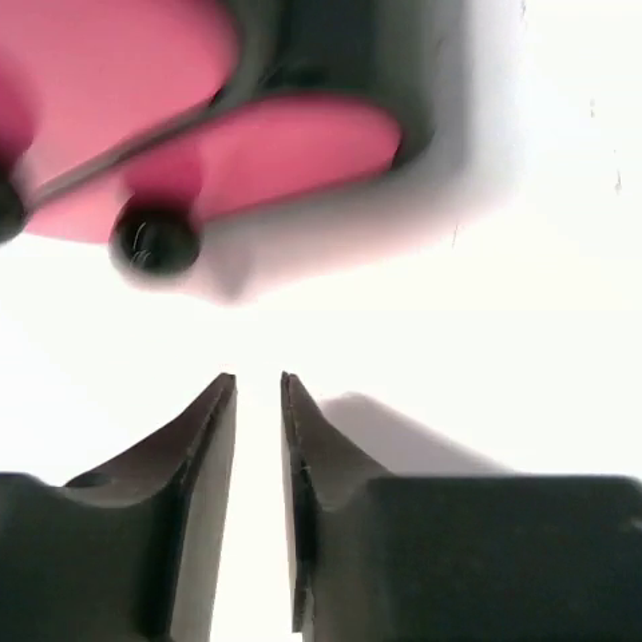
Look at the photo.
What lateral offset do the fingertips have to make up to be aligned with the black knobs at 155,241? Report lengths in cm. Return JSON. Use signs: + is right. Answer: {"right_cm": -3.6}
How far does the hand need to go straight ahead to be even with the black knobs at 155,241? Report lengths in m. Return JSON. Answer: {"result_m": 0.054}
